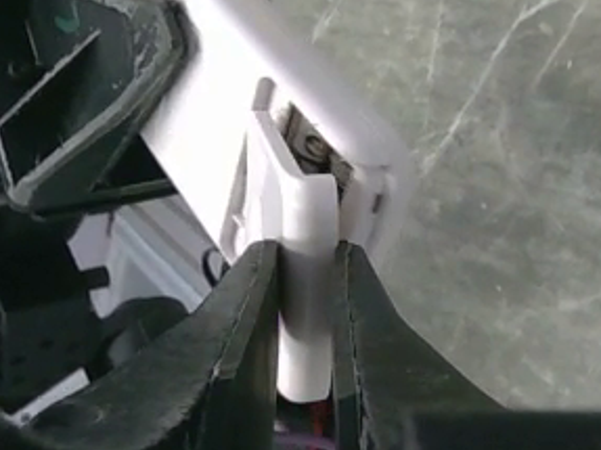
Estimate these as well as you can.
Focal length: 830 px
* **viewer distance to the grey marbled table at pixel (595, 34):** 378 mm
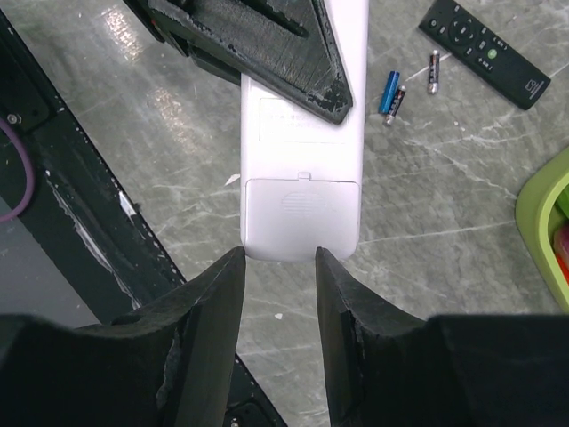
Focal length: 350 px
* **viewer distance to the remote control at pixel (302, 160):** 150 mm
